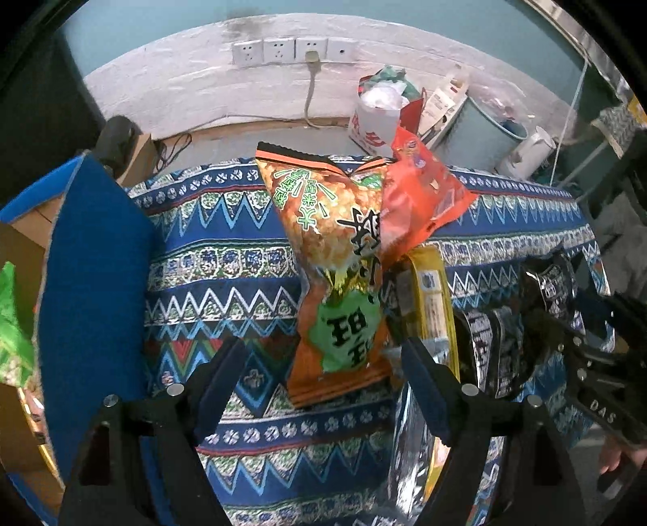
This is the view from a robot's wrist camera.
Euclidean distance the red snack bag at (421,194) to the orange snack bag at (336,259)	98 millimeters
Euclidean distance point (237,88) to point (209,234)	661 millimeters
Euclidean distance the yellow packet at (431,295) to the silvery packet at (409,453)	114 millimeters
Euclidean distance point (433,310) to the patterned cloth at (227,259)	157 millimeters
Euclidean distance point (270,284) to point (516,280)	267 millimeters
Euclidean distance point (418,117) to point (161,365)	725 millimeters
